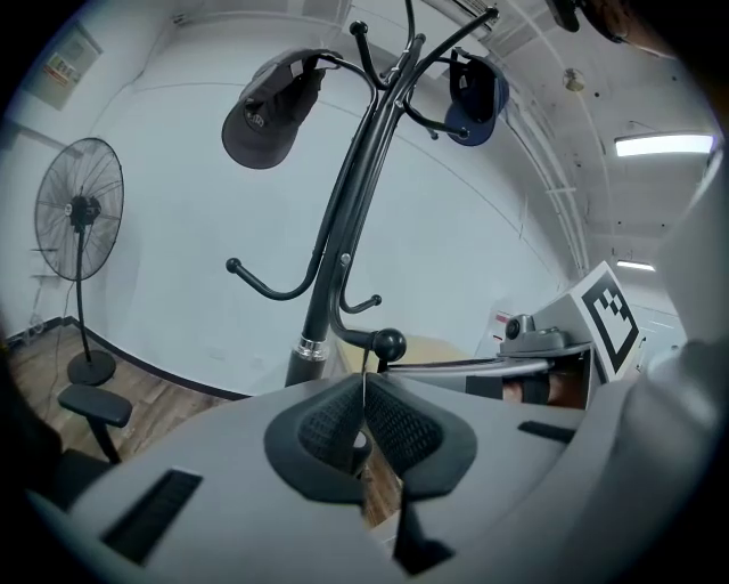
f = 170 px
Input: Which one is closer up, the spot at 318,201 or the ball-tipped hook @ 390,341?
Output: The ball-tipped hook @ 390,341.
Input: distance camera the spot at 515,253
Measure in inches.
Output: 72.5 in.
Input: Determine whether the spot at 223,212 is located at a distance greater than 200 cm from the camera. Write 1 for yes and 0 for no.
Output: 0
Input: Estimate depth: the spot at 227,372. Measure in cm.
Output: 94.4 cm.
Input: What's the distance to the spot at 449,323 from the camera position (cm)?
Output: 153.5 cm.
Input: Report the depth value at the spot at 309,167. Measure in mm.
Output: 930 mm.
